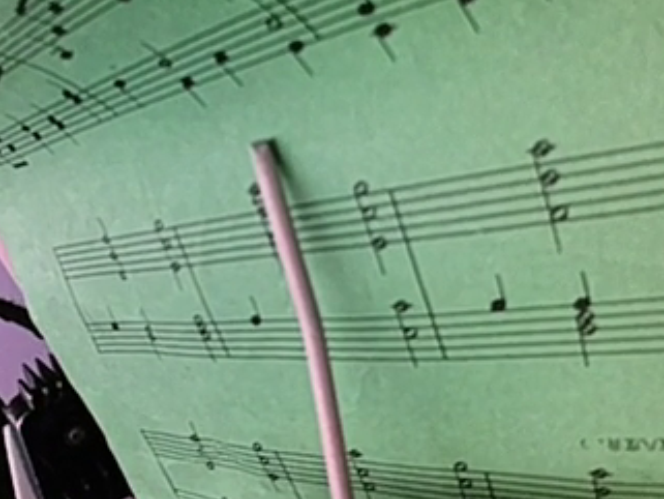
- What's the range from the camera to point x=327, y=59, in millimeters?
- 75 mm
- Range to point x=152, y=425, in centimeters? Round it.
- 14 cm
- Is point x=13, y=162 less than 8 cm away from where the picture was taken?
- No
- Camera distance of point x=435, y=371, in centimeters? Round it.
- 9 cm
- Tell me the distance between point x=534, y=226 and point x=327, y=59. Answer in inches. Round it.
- 1 in
